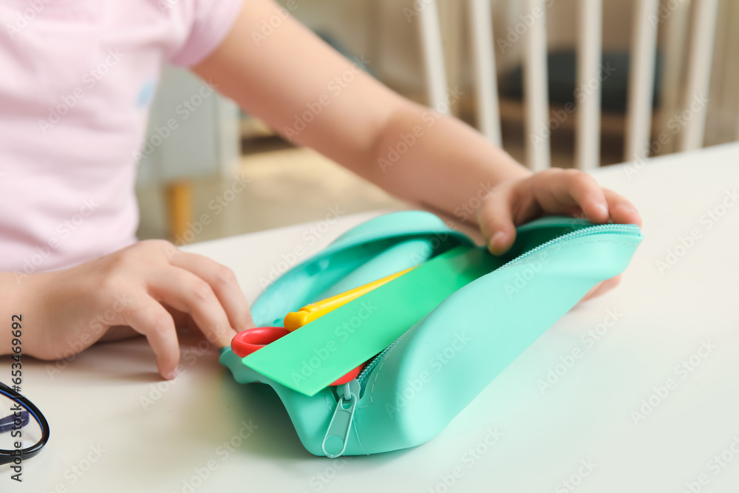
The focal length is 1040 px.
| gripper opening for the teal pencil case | 8.2 cm |
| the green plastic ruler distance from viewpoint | 43.3 cm |
